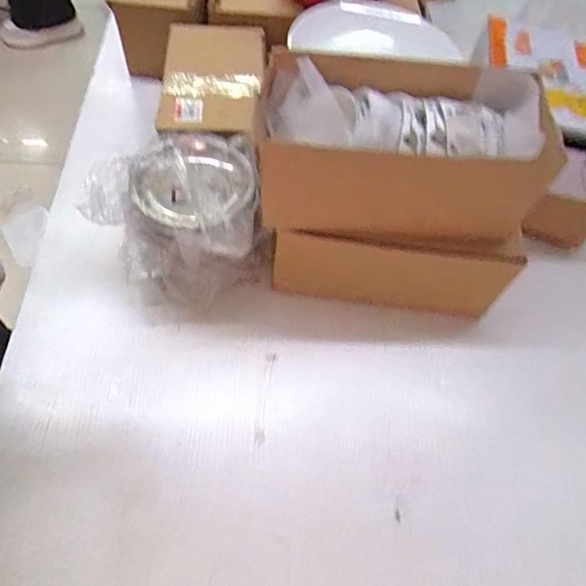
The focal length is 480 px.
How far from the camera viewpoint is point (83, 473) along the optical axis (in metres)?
0.48

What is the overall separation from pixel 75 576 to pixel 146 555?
63 millimetres

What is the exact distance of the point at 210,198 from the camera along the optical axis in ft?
1.56

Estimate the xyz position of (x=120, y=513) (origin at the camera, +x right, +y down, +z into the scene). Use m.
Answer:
(-0.169, 0.217, 0.469)

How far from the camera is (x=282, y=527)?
470 mm

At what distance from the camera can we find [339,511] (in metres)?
0.48

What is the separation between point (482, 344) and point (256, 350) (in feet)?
0.95

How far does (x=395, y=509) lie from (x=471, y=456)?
0.10m

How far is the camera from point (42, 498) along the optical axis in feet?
1.52

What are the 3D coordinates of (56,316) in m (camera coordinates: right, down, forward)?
(-0.286, 0.028, 0.577)

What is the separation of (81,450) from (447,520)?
0.38m

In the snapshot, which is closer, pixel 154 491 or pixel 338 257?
pixel 154 491

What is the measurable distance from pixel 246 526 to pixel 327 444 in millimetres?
115

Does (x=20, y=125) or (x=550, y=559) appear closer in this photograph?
(x=550, y=559)

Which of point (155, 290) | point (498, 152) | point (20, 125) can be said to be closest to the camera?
point (498, 152)

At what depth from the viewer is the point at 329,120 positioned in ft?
1.58

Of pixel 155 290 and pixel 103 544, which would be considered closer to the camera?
pixel 103 544

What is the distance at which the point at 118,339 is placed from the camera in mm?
566

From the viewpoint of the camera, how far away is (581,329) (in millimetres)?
617

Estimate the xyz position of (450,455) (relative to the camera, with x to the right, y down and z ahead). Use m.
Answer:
(0.168, 0.173, 0.510)

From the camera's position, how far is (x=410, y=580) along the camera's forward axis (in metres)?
0.45

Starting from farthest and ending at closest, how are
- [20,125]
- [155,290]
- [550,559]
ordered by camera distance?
[20,125], [155,290], [550,559]

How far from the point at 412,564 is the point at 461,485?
9.4cm
